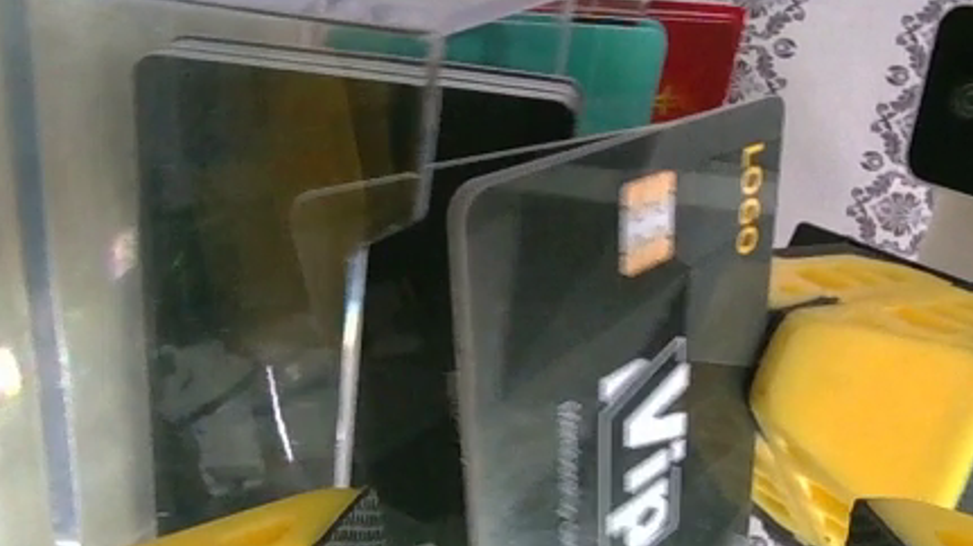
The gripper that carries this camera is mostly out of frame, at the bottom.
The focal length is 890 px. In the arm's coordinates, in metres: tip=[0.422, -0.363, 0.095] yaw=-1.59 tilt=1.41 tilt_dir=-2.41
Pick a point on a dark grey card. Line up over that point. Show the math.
Dark grey card: at (601, 409)
Spot straight below the gripper: (507, 508)
Gap right in the picture ≈ 0.013 m
Gap up in the picture ≈ -0.005 m, after correcting for the viewing angle (in raw pixels, the point is above the landing spot)
Picture right, in the arm's axes = (cos(yaw), sin(yaw)) = (cos(-1.59), sin(-1.59)) = (-0.019, -1.000)
Picture up, in the arm's axes = (-sin(yaw), cos(yaw)) = (1.000, -0.019)
Move = gap right * picture right + gap up * picture up = 0.013 * (-0.019, -1.000) + (-0.005) * (1.000, -0.019) = (-0.005, -0.013) m
Target = tip + move = (0.422, -0.363) + (-0.005, -0.013) = (0.417, -0.376) m
Length of the move = sqrt((-0.005)^2 + (-0.013)^2) = 0.014 m
Lined up before moving (within 0.02 m)? 0.014 < 0.02, so yes
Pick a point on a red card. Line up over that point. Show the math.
Red card: at (691, 43)
Spot straight below the gripper: (507, 508)
Gap right in the picture ≈ 0.089 m
Gap up in the picture ≈ -0.055 m, after correcting for the viewing angle (in raw pixels, the point is above the landing spot)
Picture right, in the arm's axes = (cos(yaw), sin(yaw)) = (cos(-1.59), sin(-1.59)) = (-0.019, -1.000)
Picture up, in the arm's axes = (-sin(yaw), cos(yaw)) = (1.000, -0.019)
Move = gap right * picture right + gap up * picture up = 0.089 * (-0.019, -1.000) + (-0.055) * (1.000, -0.019) = (-0.057, -0.088) m
Target = tip + move = (0.422, -0.363) + (-0.057, -0.088) = (0.365, -0.451) m
Length of the move = sqrt((-0.057)^2 + (-0.088)^2) = 0.105 m
Lined up before moving (within 0.02 m)? 0.105 >= 0.02, so no
